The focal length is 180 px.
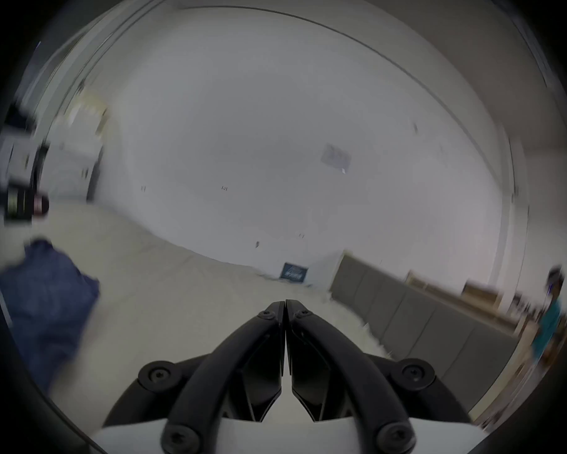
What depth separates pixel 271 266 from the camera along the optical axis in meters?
1.235

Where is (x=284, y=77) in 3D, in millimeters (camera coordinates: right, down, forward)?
(-2, -1212, 1109)

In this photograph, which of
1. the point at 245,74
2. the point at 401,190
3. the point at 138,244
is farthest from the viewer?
the point at 401,190

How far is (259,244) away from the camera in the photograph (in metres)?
1.207

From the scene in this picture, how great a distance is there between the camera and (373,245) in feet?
4.496

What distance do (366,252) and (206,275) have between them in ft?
3.957

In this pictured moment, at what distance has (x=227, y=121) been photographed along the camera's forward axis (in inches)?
42.71

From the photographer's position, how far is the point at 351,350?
0.055 metres

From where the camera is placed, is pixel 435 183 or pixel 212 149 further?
pixel 435 183

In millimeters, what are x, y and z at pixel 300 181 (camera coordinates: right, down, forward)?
(115, -320, 1214)

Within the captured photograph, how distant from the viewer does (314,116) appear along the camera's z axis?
1.185 m

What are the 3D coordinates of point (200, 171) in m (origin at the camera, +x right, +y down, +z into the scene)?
(-0.566, -0.379, 1.092)

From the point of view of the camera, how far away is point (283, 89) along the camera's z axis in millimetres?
1121

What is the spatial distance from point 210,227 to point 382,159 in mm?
1485

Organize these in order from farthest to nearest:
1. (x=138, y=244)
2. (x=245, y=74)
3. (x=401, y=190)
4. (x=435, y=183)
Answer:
(x=435, y=183)
(x=401, y=190)
(x=245, y=74)
(x=138, y=244)

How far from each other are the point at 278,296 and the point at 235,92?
56.07 inches

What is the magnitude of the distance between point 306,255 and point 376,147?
1.095 meters

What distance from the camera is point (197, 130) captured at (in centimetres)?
105.4

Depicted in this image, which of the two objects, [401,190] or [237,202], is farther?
[401,190]

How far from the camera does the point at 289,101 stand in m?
1.141

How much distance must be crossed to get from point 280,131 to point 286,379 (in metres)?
1.346

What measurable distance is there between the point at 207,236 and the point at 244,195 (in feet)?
1.237

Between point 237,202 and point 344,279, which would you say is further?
point 237,202
